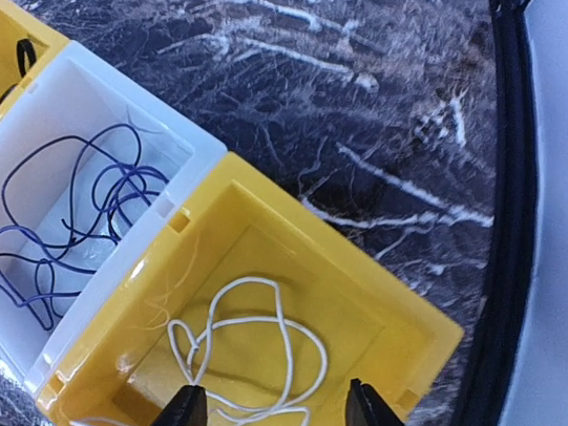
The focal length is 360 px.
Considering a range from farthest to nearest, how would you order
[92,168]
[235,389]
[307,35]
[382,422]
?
[307,35] > [92,168] > [235,389] > [382,422]

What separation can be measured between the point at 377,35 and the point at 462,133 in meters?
0.099

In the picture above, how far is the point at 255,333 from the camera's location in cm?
19.7

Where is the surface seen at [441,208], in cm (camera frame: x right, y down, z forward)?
(10.1, -0.3, 21.6)

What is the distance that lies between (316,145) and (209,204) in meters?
0.111

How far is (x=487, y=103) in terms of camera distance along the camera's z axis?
23.6 centimetres

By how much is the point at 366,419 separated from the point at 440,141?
7.94 inches

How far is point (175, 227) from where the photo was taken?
13.5 centimetres

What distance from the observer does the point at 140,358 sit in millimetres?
185

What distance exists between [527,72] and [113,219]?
38.3 centimetres

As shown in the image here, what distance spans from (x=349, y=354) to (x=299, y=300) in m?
0.043

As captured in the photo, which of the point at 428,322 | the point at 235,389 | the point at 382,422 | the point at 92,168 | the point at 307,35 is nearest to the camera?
the point at 382,422

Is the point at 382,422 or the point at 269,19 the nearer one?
the point at 382,422

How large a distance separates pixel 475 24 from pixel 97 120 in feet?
1.020

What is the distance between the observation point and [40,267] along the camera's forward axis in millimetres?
204

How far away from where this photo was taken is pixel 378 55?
0.244 metres

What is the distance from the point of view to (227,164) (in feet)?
0.459

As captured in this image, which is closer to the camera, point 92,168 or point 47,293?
point 47,293

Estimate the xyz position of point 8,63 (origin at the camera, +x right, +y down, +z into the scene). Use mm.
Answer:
(-224, -124, 217)

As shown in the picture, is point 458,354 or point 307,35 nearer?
point 458,354

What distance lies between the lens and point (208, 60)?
245mm

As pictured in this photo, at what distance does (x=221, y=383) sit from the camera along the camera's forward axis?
19.0cm

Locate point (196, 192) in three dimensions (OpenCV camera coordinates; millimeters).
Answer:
(-34, -8, 138)
